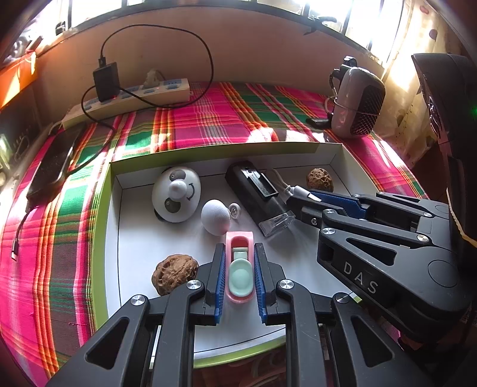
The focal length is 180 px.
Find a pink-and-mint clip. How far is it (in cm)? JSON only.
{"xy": [239, 265], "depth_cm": 10.2}
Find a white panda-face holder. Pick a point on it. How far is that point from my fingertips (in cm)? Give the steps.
Where the fingertips would meet: pixel (238, 250), depth ≈ 13.1 cm
White panda-face holder: pixel (176, 193), depth ≈ 12.7 cm
Ahead = object depth − fingertip depth = 12.7 − 13.1 = -0.4 cm
Right of the fingertips ≈ -4.4 cm
Down from the fingertips ≈ -4.1 cm
Distance = √(ahead² + right² + down²) = √((-0.4)² + (-4.4)² + (-4.1)²) = 6.0 cm
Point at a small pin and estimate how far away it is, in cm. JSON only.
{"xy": [215, 217], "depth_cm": 12.1}
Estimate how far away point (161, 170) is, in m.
0.147
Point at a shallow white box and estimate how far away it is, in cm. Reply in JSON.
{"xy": [113, 238], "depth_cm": 11.3}
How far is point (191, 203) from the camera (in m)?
0.133
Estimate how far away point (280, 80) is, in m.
0.393
